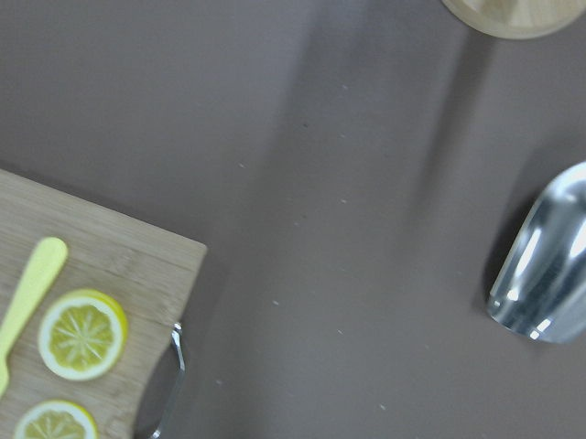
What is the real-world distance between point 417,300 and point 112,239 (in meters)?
0.240

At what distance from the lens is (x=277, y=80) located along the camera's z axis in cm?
34.0

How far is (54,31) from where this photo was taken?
336mm

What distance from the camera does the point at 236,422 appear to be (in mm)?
329

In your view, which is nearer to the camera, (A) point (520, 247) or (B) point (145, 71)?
(A) point (520, 247)

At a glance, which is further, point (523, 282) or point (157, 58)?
point (157, 58)

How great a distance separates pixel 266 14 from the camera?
342mm

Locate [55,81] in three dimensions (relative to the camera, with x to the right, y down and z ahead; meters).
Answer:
(-0.189, -0.108, 0.334)

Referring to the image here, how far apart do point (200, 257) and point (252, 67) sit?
0.157 meters

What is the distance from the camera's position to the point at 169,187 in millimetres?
334

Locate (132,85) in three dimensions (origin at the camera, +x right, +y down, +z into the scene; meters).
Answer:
(-0.128, -0.105, 0.336)

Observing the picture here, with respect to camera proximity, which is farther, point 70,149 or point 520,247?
point 70,149

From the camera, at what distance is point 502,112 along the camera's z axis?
344mm

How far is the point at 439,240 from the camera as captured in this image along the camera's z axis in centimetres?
33.9

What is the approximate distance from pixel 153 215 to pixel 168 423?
0.162 m

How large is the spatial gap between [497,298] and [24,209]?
362 mm

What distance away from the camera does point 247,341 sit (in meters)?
0.332

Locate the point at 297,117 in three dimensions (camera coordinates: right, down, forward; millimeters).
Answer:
(2, -81, 339)

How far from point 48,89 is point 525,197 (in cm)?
39.0

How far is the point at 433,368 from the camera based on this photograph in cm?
33.5

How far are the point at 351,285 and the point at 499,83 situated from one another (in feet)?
0.671
